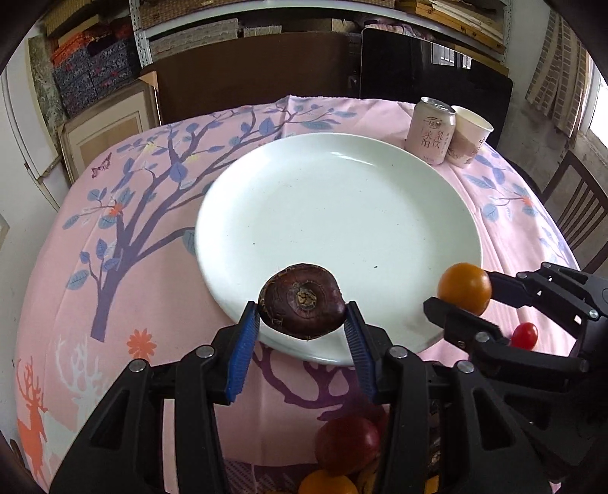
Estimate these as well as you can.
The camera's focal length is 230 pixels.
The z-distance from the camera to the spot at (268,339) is 5 in.
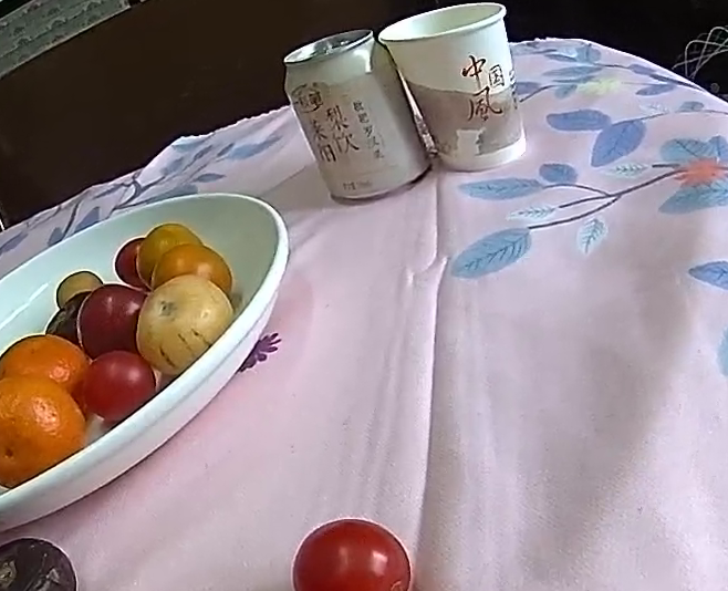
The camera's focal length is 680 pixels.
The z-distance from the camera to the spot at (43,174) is 46 in.
